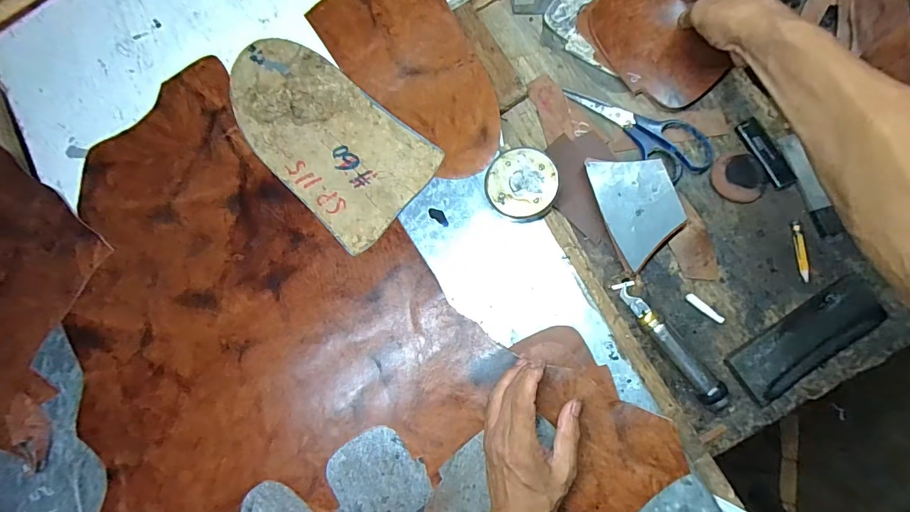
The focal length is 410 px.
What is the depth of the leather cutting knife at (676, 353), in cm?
41.7
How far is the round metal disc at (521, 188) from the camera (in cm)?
44.5
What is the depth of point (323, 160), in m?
0.485
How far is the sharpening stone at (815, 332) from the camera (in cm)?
40.5
